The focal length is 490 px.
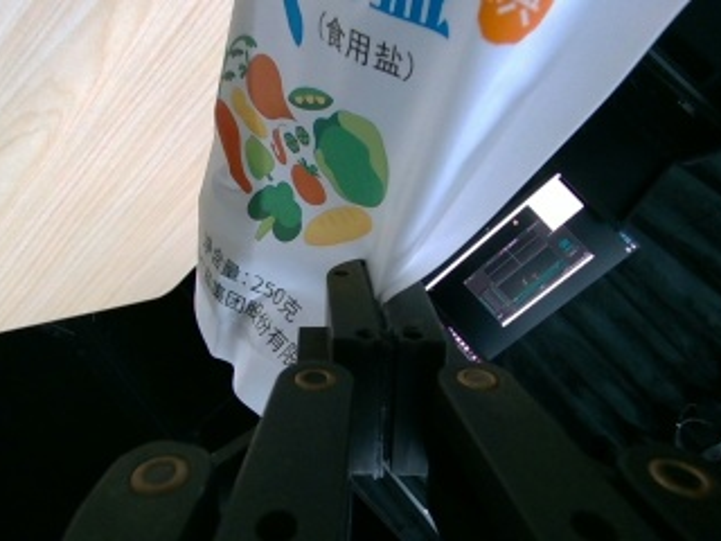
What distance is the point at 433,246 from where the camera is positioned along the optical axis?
9.3 centimetres

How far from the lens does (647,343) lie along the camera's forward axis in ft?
6.26

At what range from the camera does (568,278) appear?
156.2 cm

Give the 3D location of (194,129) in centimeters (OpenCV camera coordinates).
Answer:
(-13.0, -11.0, 37.4)

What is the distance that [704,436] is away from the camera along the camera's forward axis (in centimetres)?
192.4

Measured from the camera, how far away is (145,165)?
1.190ft

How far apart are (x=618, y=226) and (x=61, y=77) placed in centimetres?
155.3

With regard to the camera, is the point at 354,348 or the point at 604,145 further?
the point at 604,145

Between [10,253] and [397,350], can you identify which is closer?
[397,350]

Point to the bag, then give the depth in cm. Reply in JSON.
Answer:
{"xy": [345, 145], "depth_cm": 9.8}

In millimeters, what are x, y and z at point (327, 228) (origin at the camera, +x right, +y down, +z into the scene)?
(-8, -10, 114)

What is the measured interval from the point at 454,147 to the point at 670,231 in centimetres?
204.3

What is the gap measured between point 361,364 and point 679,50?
205.1cm

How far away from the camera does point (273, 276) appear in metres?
0.13

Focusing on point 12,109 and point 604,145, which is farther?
point 604,145

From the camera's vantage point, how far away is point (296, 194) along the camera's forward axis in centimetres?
11.7

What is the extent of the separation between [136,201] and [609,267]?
4.794 ft

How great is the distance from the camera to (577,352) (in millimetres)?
1969
